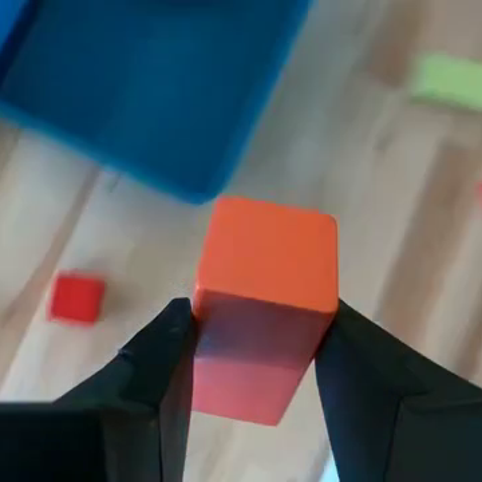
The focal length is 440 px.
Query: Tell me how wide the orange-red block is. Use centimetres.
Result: Approx. 2.9 cm.
